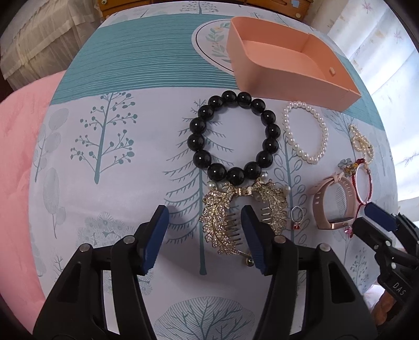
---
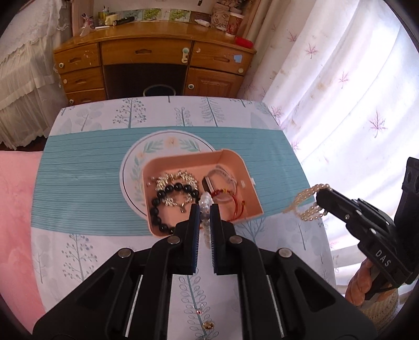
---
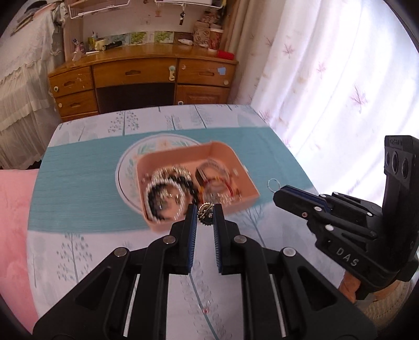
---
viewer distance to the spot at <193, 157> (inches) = 13.4
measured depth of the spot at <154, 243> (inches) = 2.9
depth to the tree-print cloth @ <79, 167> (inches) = 11.2
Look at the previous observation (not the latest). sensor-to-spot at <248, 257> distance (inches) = 2.6
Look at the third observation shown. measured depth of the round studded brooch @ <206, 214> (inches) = 5.3
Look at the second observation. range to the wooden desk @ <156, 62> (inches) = 29.7
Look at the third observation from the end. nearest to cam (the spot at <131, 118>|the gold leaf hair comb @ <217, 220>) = gold leaf hair comb @ <217, 220>
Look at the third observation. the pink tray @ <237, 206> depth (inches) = 10.3
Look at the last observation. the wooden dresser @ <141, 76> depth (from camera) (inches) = 31.3
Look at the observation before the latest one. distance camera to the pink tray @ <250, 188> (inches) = 11.6
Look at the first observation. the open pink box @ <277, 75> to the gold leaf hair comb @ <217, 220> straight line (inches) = 6.0
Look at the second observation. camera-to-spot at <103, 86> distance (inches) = 31.8
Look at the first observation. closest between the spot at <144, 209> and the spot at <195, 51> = spot at <144, 209>
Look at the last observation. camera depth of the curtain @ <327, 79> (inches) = 13.9
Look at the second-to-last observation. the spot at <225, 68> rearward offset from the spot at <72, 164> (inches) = 22.4
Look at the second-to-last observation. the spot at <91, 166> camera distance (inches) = 11.2
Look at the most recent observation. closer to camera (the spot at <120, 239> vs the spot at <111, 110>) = spot at <120, 239>
